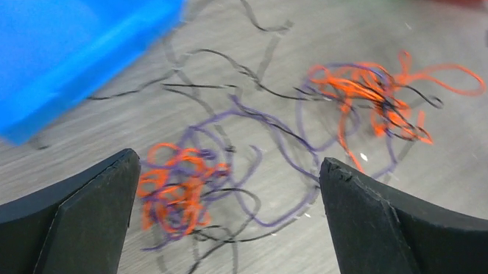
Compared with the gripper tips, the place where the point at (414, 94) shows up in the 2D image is higher.
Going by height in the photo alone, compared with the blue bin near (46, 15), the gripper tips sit lower.
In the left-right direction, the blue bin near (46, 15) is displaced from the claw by 15.1 cm to the left.
